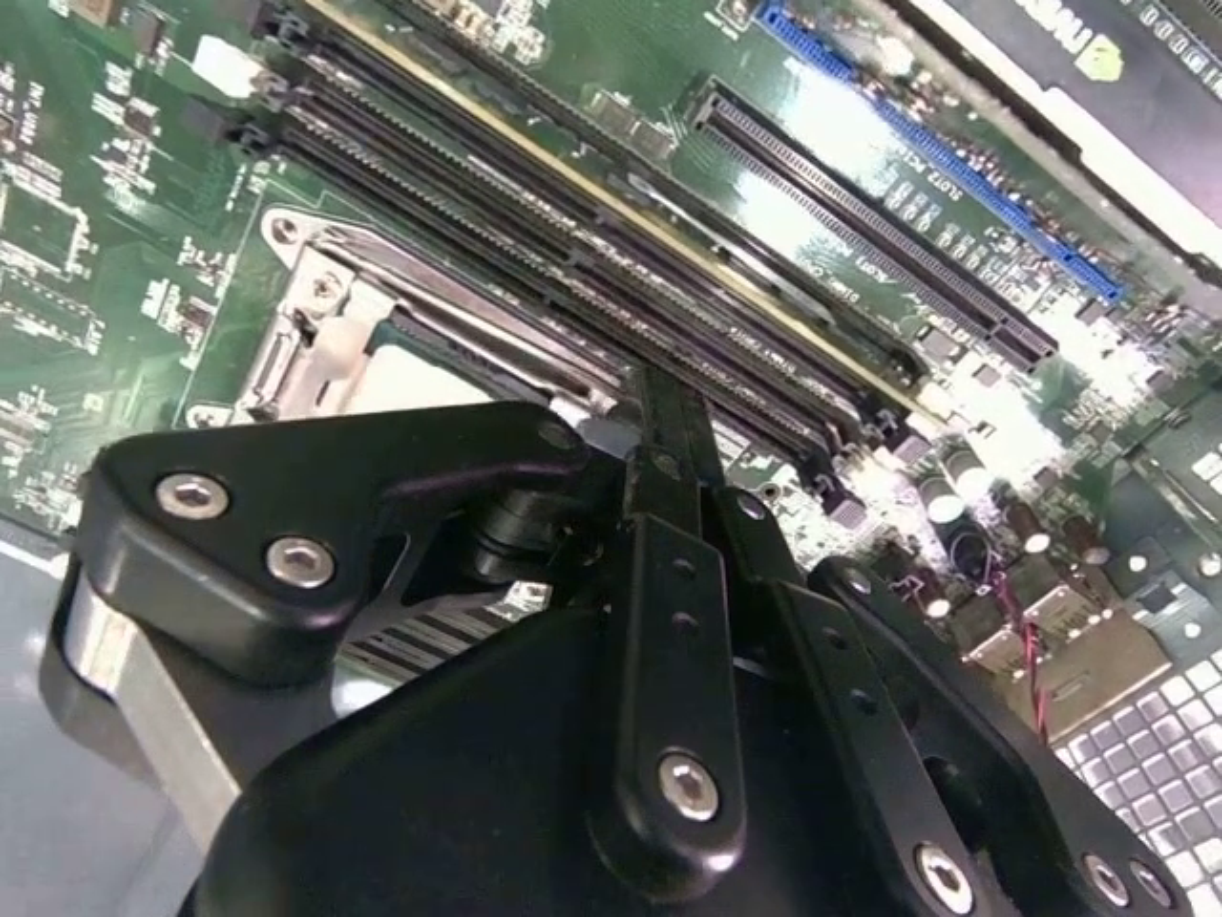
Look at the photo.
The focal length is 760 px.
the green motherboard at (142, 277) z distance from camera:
17 cm.
